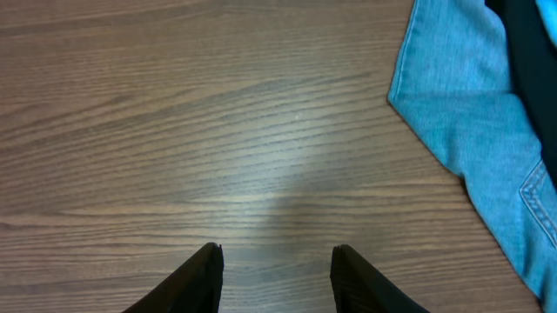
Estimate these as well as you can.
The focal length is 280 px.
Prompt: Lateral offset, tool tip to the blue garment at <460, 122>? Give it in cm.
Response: right by 17.9 cm

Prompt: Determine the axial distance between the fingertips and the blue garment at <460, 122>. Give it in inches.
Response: about 7.6 in

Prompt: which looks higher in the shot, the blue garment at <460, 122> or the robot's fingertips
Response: the blue garment at <460, 122>

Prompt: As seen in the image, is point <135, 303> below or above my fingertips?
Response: below

